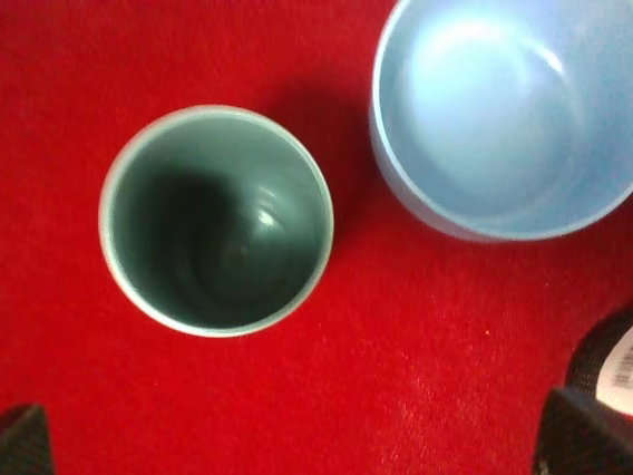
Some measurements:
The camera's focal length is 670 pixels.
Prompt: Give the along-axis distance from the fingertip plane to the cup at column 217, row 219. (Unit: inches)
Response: 7.1 inches

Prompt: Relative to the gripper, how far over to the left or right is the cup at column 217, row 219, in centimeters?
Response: 3.1 centimeters to the left

